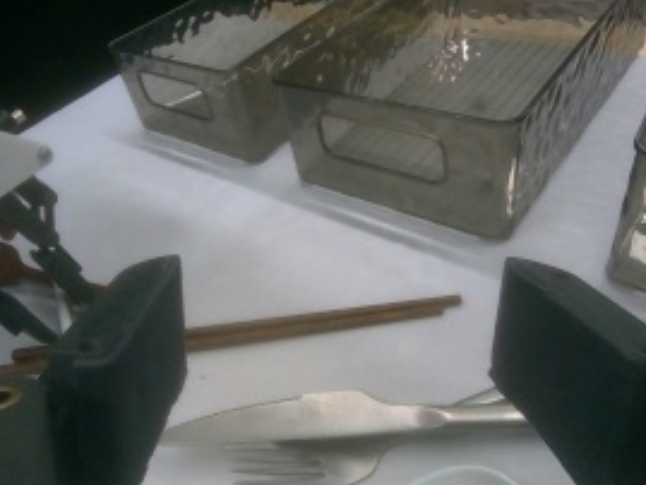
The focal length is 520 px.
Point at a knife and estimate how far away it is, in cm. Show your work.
Position in the image: (339, 414)
Edges: (341, 391), (343, 434)
Apparent size = √((343 - 341)² + (434 - 391)²) = 43 px
Real size ≈ 1.8 cm
Distance = focal length × real size / apparent size = 520 × 1.8 / 43 = 21.8 cm
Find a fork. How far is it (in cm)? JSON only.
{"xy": [306, 464], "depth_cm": 21.5}
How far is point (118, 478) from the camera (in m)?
0.07
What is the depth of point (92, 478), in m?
0.07
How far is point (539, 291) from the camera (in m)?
0.09
